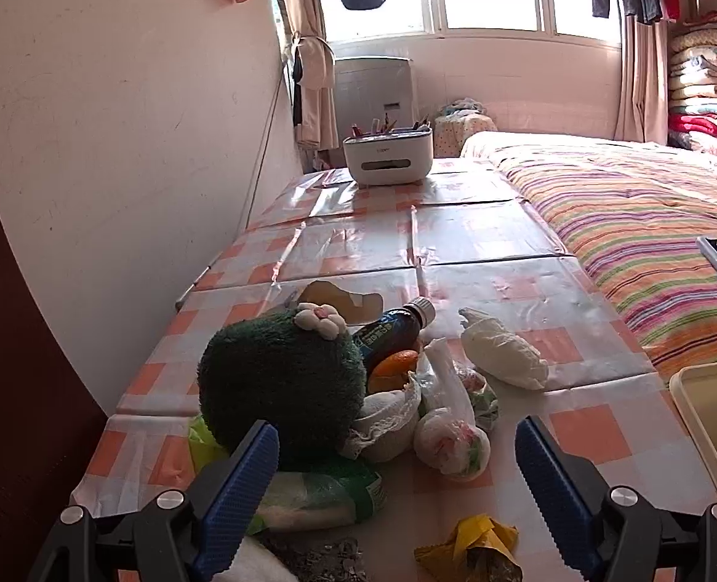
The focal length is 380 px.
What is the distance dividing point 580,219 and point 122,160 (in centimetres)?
86.7

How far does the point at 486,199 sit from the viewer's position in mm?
699

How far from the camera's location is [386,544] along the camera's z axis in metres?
0.199

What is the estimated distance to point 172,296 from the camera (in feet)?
2.497

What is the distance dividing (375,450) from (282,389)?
0.238 feet

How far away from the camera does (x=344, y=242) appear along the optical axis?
617 mm

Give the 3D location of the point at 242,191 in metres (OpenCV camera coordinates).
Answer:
(-0.368, -0.314, 1.124)

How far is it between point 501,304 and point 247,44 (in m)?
1.288

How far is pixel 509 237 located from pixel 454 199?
0.672 feet

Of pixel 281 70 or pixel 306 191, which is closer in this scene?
pixel 306 191

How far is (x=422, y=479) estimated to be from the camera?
9.31 inches

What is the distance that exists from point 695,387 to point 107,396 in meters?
0.821

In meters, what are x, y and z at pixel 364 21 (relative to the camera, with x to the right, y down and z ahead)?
(-0.012, -1.949, 2.219)

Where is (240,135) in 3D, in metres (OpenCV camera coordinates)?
(-0.386, -0.503, 1.105)

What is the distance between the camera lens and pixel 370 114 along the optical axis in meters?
2.012

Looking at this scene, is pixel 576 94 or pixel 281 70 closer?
pixel 281 70

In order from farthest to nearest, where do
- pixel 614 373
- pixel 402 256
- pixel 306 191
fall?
1. pixel 306 191
2. pixel 402 256
3. pixel 614 373

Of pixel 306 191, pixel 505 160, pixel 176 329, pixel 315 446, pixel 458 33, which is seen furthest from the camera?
pixel 458 33

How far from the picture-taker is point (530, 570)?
0.160 meters

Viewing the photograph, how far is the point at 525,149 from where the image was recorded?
3.564ft

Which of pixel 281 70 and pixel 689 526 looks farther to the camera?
pixel 281 70

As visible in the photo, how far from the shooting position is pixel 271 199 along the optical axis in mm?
1336

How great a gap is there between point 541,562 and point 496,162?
111.4 cm
